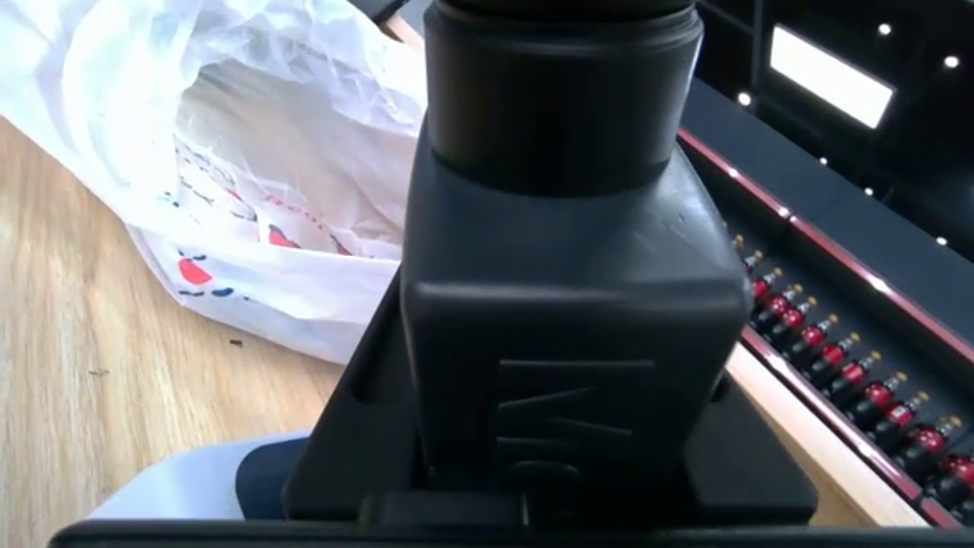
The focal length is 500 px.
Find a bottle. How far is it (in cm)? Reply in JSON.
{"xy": [868, 411], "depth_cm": 152.1}
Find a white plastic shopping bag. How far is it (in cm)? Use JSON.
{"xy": [229, 111], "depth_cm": 41.3}
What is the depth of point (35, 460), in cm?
13.8
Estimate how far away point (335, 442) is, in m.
0.074
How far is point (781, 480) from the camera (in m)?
0.069
